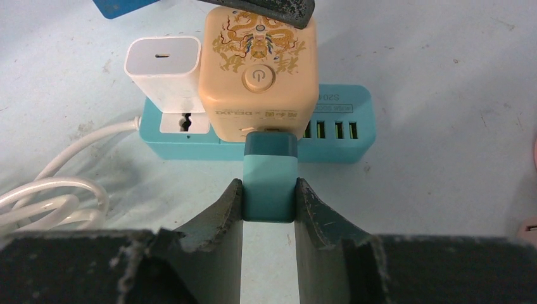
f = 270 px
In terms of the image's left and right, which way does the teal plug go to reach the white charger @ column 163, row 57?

left

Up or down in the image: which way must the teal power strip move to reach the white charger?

up

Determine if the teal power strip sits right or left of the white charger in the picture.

right

